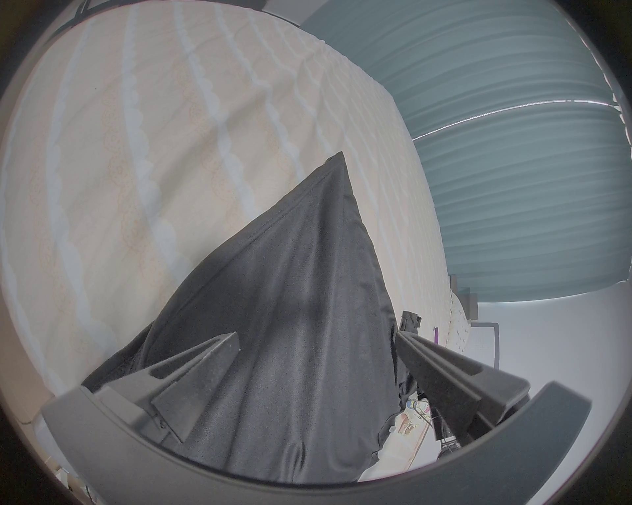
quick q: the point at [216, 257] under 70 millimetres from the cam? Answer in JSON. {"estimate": false}
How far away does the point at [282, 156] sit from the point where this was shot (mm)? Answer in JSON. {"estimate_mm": 172}
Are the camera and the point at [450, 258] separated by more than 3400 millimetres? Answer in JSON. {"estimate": false}
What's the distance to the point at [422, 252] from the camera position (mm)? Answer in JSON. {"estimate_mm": 540}
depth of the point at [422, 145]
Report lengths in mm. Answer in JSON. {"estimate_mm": 1058}
